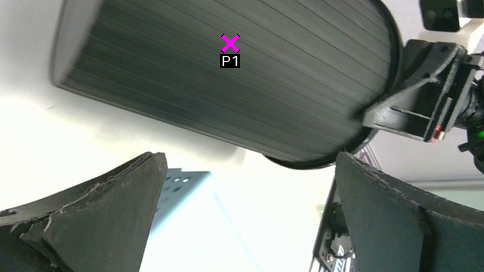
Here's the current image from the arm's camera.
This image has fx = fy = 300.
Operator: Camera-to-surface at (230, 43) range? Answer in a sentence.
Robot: The camera is separated from the surface at (230, 43) by 7.9 inches.
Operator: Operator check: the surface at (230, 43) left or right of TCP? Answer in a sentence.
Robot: Relative to my fingers, the surface at (230, 43) is on my left.
